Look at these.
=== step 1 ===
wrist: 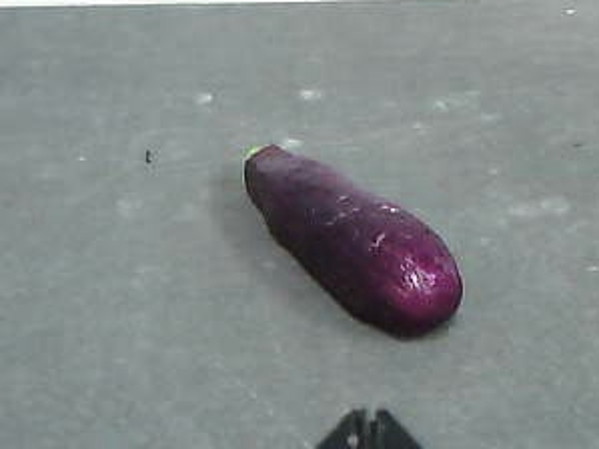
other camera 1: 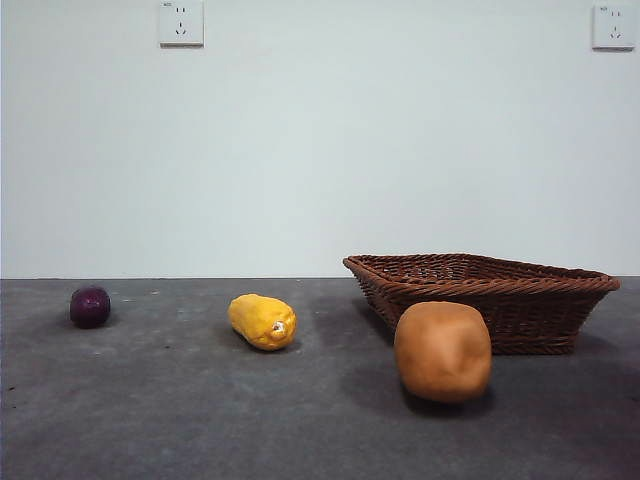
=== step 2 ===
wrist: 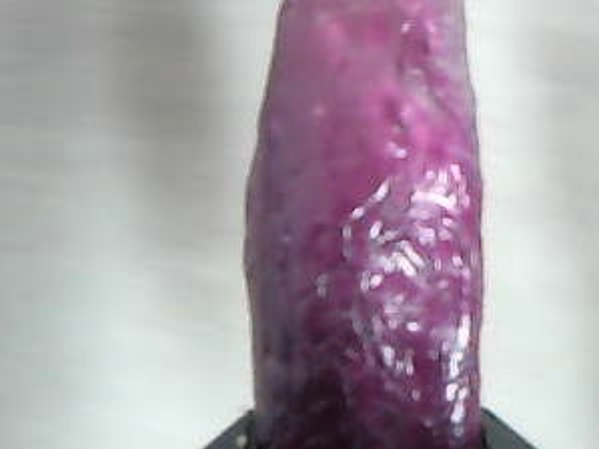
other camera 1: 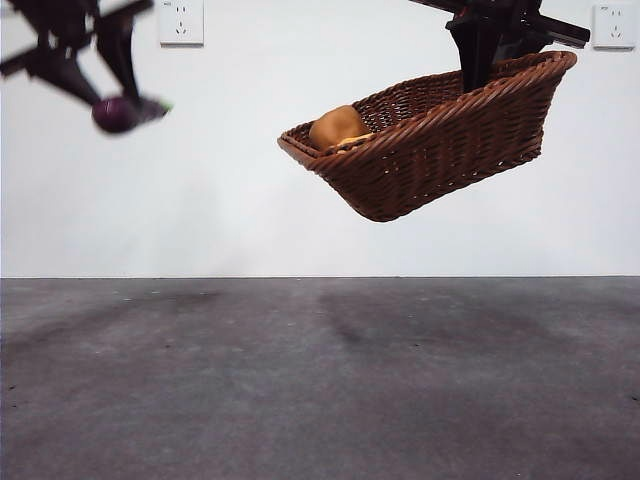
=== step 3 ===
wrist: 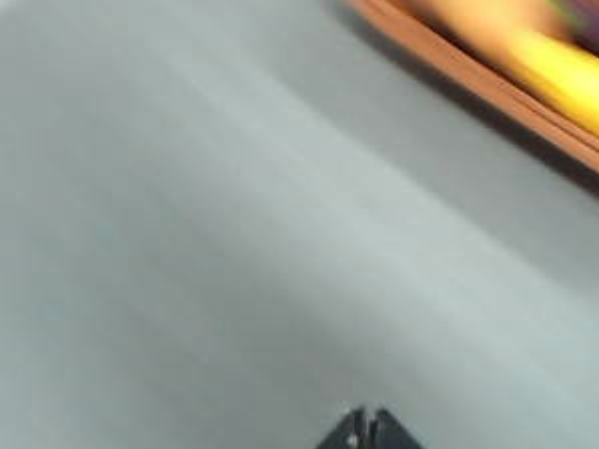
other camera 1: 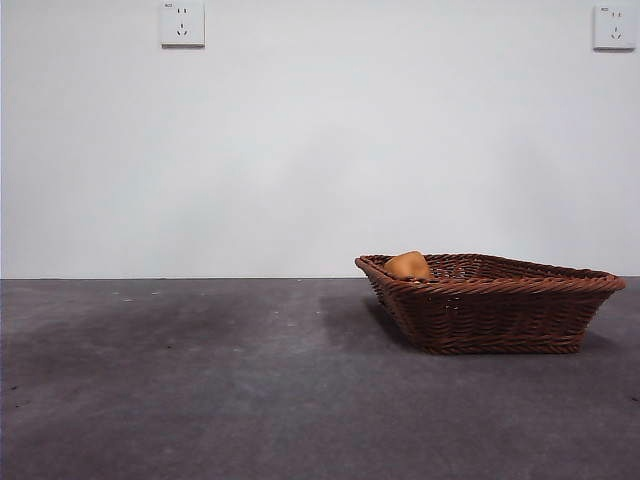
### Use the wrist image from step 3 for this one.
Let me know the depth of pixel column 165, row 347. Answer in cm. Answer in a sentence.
In camera coordinates, pixel column 165, row 347 has a depth of 55.8 cm.

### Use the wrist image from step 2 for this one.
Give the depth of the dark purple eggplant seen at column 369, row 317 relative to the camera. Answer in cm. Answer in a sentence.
The dark purple eggplant seen at column 369, row 317 is at a depth of 10.5 cm.

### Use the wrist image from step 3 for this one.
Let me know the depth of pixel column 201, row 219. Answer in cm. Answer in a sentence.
The scene depth at pixel column 201, row 219 is 59.9 cm.

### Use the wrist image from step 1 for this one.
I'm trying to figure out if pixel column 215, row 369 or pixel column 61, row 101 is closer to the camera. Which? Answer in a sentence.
When pixel column 215, row 369 and pixel column 61, row 101 are compared by distance to the camera, the closer is pixel column 215, row 369.

